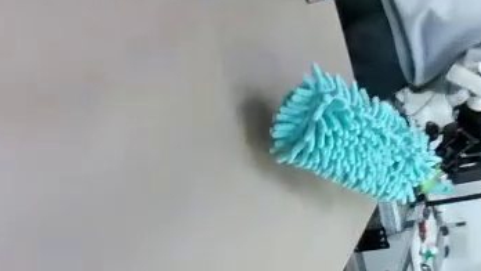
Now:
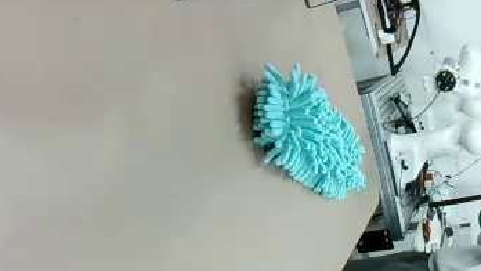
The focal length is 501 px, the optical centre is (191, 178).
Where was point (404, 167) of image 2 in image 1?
hidden
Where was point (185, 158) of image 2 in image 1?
[183, 160]
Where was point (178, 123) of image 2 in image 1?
[176, 123]
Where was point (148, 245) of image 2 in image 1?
[144, 253]
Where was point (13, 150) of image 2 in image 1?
out of view
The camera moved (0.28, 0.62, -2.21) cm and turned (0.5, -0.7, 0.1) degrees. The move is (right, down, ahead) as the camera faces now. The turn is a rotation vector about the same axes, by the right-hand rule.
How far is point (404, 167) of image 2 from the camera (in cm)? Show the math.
Same point in image 1: hidden, so can't triangulate
Estimated depth ≈ 209.9 cm
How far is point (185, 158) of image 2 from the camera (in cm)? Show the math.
Same point in image 1: (183, 160)
Lens distortion: small
Corrected for the turn = (183, 160) rotated by (-0.5, 0.7, -0.1) degrees = (189, 164)
Parallax in y = 164 − 158 = 6 px, too small to triangulate
Estimated depth ≈ 41.9 cm
